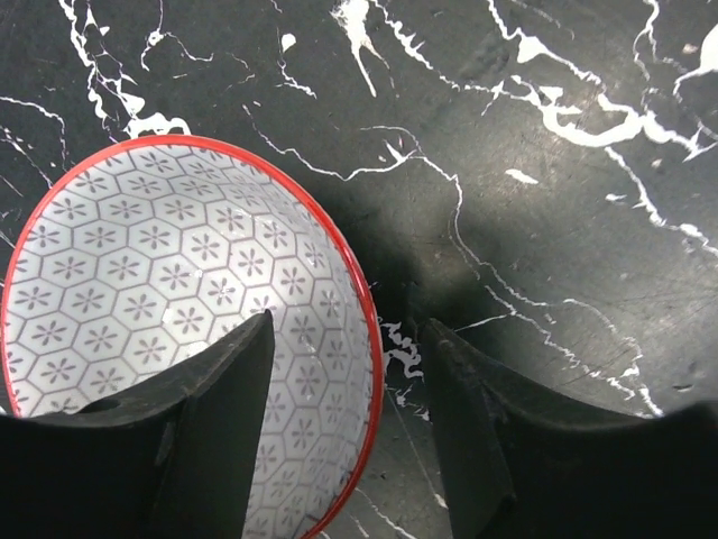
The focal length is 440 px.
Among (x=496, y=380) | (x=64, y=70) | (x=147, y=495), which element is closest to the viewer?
(x=147, y=495)

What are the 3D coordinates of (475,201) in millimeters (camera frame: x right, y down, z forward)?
(41, -23, 144)

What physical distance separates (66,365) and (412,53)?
0.152 m

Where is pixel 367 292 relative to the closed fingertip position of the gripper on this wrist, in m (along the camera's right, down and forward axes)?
(0.006, -0.014, -0.050)

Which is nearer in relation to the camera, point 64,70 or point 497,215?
point 497,215

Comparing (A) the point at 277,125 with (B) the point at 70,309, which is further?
(A) the point at 277,125

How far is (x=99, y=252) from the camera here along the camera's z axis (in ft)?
0.455

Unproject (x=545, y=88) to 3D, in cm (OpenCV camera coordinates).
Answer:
(6.1, -5.7, 13.6)

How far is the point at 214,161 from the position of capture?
0.364ft

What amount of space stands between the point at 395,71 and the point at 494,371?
10.5 centimetres

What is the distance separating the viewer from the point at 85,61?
18.3 cm

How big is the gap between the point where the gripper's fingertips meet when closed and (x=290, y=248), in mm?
33

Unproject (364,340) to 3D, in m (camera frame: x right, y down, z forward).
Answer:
(0.003, 0.016, 0.104)

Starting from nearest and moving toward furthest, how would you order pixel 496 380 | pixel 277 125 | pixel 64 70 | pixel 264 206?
pixel 496 380
pixel 264 206
pixel 277 125
pixel 64 70

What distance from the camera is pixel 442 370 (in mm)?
114

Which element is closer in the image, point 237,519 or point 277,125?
point 237,519

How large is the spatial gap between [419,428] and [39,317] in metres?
0.129

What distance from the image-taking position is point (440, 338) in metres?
0.121

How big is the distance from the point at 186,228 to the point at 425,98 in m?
0.091

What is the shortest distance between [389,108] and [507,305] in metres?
0.077

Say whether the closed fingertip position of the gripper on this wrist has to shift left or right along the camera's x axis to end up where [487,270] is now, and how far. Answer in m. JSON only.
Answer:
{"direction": "right", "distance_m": 0.047}

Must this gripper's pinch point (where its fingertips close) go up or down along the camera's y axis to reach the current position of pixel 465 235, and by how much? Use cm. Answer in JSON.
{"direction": "up", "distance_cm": 3.1}

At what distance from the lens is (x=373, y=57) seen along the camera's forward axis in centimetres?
15.0

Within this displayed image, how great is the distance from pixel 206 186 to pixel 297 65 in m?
0.061

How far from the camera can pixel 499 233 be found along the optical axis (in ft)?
0.469

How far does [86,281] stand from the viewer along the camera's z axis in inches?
5.54

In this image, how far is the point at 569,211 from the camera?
0.449 ft
